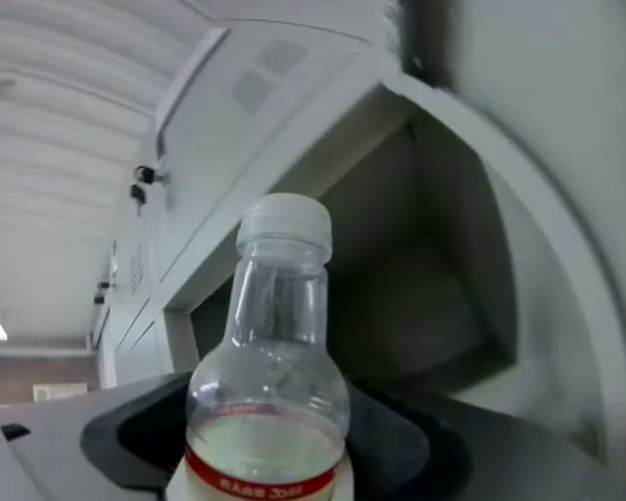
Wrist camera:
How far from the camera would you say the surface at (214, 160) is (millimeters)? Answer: around 158mm
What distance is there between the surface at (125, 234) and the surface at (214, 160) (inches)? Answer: around 12.5in
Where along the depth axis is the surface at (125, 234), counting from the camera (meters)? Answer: around 0.309m
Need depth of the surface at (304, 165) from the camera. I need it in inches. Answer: around 4.5in
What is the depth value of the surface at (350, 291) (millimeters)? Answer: around 492mm
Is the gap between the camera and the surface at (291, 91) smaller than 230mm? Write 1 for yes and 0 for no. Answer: 1
